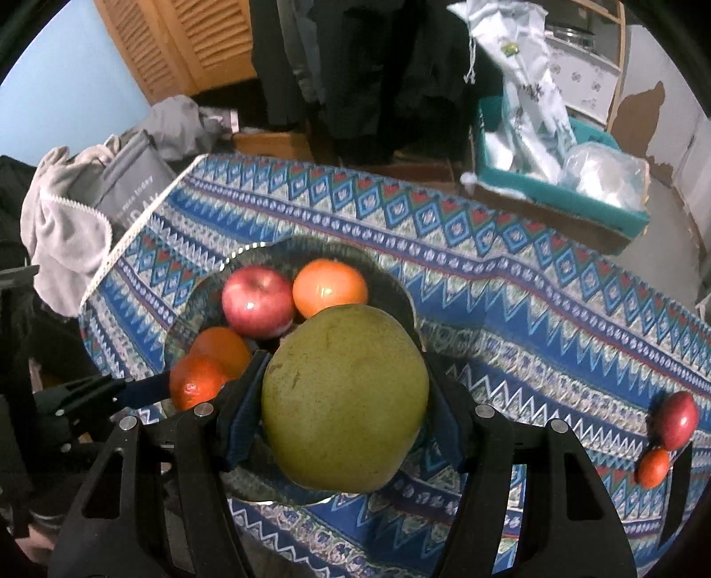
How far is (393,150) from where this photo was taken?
722 millimetres

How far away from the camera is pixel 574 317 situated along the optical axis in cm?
19.7

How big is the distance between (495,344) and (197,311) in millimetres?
289

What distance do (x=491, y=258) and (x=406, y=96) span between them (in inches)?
16.52

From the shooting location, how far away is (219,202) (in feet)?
1.281

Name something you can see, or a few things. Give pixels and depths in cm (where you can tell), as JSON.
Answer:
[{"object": "teal box", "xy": [577, 196]}, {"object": "big green round fruit", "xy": [345, 396], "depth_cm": 7.6}, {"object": "small orange", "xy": [653, 465]}, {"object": "red fruit", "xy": [675, 420]}]

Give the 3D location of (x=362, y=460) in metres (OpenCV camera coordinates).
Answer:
(0.006, 0.054, 0.073)

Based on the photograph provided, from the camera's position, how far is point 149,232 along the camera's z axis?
377 millimetres

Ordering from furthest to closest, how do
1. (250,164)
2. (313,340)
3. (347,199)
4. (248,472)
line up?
(250,164)
(347,199)
(248,472)
(313,340)

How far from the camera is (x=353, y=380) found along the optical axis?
7.8 centimetres

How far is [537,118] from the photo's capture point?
0.969 ft

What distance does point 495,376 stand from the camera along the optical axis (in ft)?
0.596

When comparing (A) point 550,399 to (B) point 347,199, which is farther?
(B) point 347,199

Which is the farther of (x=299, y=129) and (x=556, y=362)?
(x=299, y=129)

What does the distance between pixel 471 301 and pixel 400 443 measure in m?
0.184

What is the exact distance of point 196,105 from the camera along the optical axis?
62.1 centimetres

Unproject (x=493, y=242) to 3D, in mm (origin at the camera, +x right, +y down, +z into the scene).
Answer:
(150, -45, 243)

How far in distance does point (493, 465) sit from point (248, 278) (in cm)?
22.8
